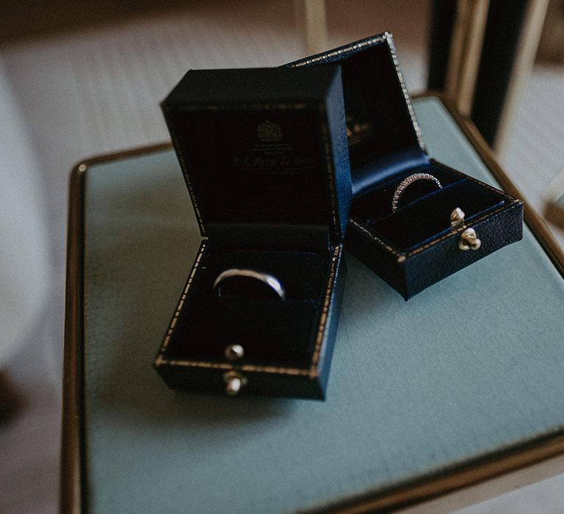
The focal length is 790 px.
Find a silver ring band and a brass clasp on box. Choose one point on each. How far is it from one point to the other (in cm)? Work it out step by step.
Silver ring band: at (250, 274), depth: about 23.9 cm
Brass clasp on box: at (466, 234), depth: about 24.7 cm
Gap across the image: about 6.8 cm
Depth gap = 24.7 - 23.9 = 0.8 cm
Distance = sqrt(gap across the image^2 + depth gap^2) = sqrt(6.8^2 + 0.8^2) = 6.8 cm
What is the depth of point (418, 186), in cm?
27.5
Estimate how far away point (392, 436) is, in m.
0.233
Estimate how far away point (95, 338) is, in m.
0.268
